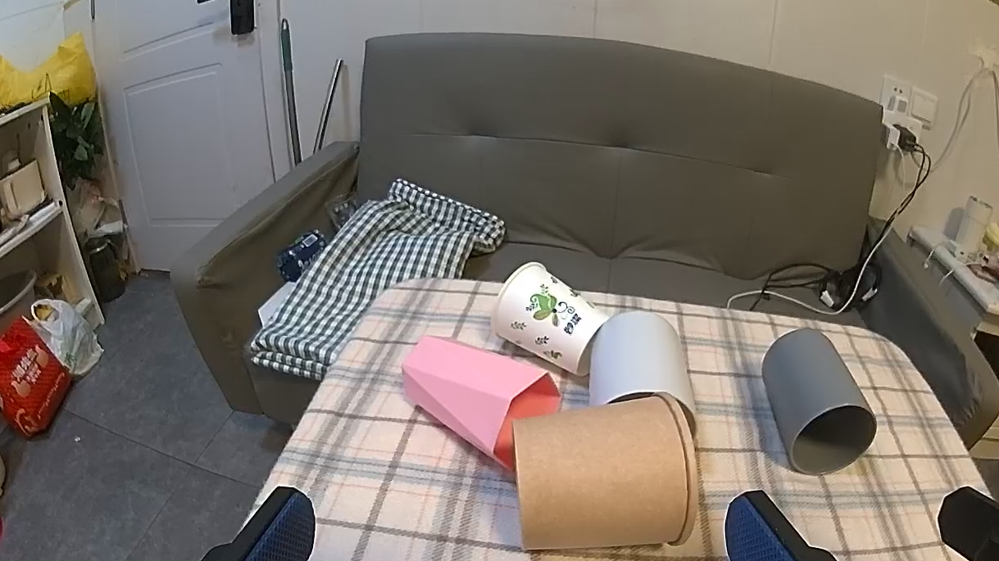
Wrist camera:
To fit around the brown paper cup @ column 602, row 475, the fingers should spread 0.09m.
Between the checked cloth @ column 415, row 231 and the brown paper cup @ column 602, row 475, the object deeper in the scene is the checked cloth.
